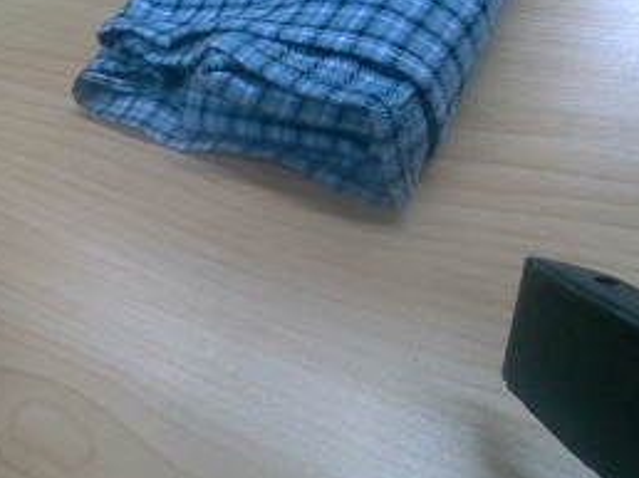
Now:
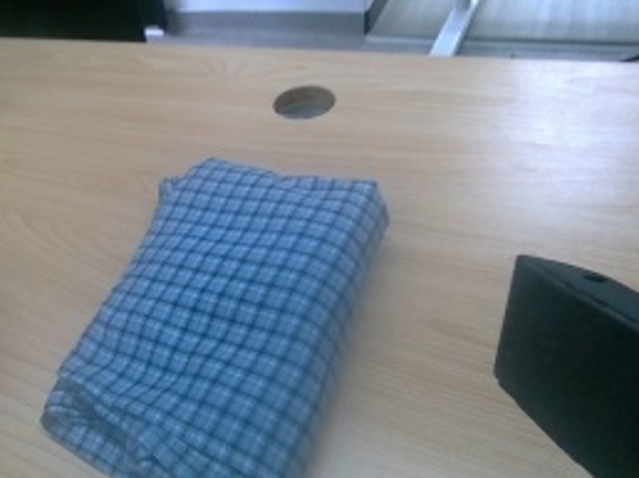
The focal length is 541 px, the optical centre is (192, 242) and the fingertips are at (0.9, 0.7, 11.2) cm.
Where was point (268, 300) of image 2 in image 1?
out of view
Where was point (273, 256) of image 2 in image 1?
out of view
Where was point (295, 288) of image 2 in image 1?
out of view
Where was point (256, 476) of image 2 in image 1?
[397, 64]
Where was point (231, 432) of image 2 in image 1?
[356, 19]
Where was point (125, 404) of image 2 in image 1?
[190, 28]
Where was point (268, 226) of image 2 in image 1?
out of view
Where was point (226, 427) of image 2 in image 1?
[347, 16]
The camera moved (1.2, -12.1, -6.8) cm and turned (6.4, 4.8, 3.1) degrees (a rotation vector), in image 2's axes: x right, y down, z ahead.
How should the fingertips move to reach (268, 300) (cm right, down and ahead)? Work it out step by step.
In image 1: out of view, so can't triangulate
Depth: about 25.5 cm
Right of the camera = (x - centre x) * depth / focal length = (268 - 192) * 25.5 / 541 = 3.6 cm
Down from the camera = (y - centre y) * depth / focal length = (300 - 242) * 25.5 / 541 = 2.7 cm
Offset = (right, down, depth) - fingertips = (3.6, 2.7, 25.5) - (0.9, 0.7, 11.2) = (2.7, 2.0, 14.3) cm
Is that point where the fingertips would close? no
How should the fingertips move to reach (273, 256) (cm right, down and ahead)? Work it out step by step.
In image 1: out of view, so can't triangulate
Depth: about 27.0 cm
Right of the camera = (x - centre x) * depth / focal length = (273 - 192) * 27.0 / 541 = 4.0 cm
Down from the camera = (y - centre y) * depth / focal length = (256 - 242) * 27.0 / 541 = 0.7 cm
Offset = (right, down, depth) - fingertips = (4.0, 0.7, 27.0) - (0.9, 0.7, 11.2) = (3.1, 0.0, 15.8) cm
Is that point where the fingertips would close? no
